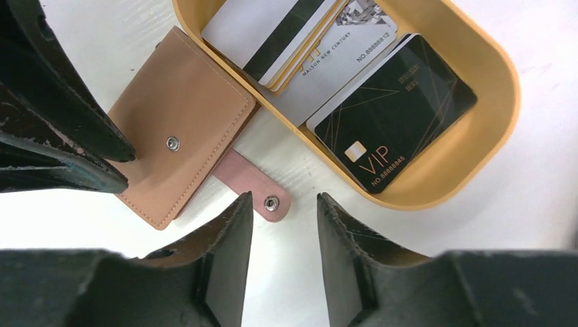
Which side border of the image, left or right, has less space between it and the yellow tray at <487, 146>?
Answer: Right
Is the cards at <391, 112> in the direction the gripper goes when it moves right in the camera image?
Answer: Yes
